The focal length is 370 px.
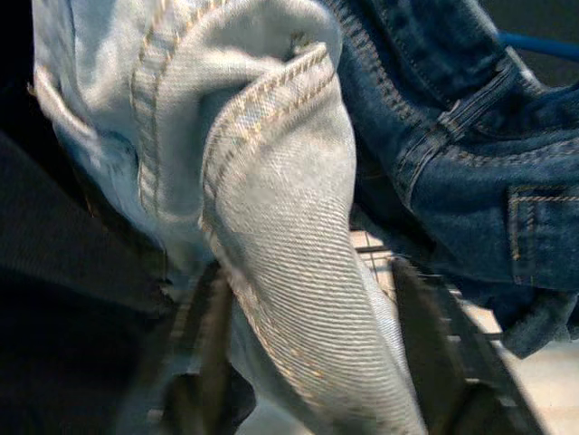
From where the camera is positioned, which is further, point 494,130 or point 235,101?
point 494,130

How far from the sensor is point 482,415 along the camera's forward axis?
6.6 cm

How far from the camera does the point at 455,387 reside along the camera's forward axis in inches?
2.68

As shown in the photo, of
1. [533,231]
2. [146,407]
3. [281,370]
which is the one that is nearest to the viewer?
[146,407]

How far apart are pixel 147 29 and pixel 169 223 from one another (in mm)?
59

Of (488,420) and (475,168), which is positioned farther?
(475,168)

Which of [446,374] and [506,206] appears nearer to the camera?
[446,374]

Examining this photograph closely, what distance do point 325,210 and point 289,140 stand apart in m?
0.018

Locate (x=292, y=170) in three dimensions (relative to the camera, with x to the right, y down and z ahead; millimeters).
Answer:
(0, -10, 84)

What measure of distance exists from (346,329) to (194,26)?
73mm

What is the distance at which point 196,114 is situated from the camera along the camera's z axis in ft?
0.297

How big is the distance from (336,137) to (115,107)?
5.5cm

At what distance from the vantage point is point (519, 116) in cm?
20.3

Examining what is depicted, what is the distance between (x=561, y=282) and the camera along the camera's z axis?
0.192m

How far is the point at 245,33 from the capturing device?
0.285ft

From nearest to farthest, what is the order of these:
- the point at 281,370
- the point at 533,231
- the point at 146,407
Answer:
the point at 146,407 < the point at 281,370 < the point at 533,231

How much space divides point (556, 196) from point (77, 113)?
0.670ft

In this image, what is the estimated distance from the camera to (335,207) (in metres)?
0.089

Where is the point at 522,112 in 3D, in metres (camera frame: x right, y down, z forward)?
(0.126, -0.055, 0.202)

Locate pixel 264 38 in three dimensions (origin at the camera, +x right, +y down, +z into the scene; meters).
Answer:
(-0.007, -0.042, 0.089)

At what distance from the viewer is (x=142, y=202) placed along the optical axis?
118 mm

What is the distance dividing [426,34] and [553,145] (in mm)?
87

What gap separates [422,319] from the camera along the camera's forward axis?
83mm
